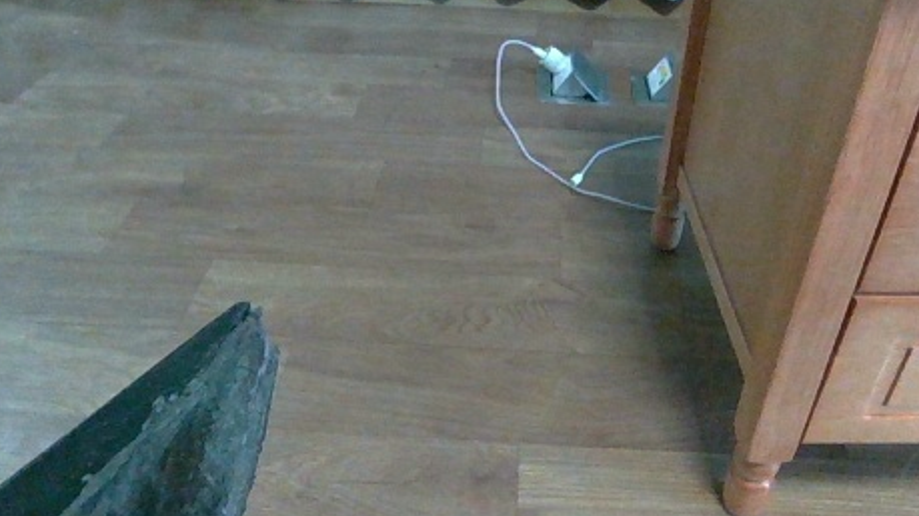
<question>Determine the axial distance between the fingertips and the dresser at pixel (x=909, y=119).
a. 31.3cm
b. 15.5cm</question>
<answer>a.</answer>
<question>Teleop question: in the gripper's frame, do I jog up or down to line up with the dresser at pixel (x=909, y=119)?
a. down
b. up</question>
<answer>a.</answer>
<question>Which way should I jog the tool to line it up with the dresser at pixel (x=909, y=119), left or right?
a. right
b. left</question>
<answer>a.</answer>
